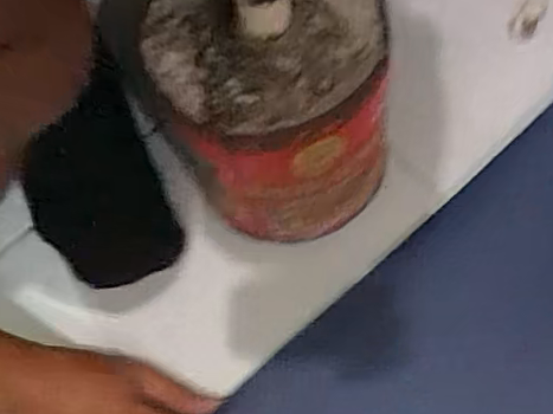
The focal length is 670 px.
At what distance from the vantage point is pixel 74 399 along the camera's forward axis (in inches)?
17.45

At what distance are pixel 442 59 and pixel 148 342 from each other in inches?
13.12

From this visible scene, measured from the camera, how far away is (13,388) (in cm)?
43.4

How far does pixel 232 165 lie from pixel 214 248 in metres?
0.123

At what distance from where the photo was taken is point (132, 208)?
21.89 inches

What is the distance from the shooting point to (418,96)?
0.568 meters

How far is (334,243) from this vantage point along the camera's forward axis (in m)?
0.535

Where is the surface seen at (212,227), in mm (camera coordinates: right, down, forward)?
(-47, 18, 539)

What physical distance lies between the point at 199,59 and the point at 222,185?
79mm

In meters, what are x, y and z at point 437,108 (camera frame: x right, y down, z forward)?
(0.134, -0.081, 0.565)

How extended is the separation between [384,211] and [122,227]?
0.205 meters

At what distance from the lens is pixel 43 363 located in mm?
445

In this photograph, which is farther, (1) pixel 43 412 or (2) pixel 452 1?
(2) pixel 452 1

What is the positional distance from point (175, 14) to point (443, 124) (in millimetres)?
234

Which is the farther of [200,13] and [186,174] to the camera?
[186,174]

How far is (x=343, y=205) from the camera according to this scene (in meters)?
0.499

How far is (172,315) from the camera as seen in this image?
52.6 centimetres

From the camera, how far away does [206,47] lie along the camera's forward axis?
0.423 metres

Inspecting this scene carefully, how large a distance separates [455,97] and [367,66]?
0.593 feet

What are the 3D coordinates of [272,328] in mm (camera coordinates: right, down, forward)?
(-2, 93, 517)

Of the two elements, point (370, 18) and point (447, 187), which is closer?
point (370, 18)

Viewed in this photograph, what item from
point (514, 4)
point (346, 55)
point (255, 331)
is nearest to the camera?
point (346, 55)

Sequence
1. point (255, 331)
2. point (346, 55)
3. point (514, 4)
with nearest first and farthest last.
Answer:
point (346, 55) → point (255, 331) → point (514, 4)
